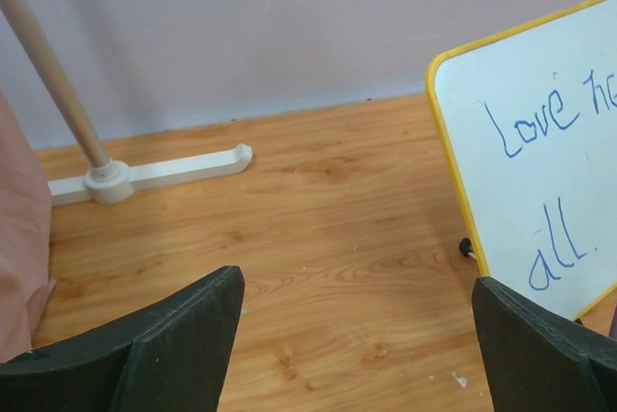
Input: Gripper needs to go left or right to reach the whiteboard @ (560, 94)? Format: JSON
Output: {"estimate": "right"}
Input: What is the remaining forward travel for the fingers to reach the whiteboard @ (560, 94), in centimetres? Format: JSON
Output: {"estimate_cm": 26.2}
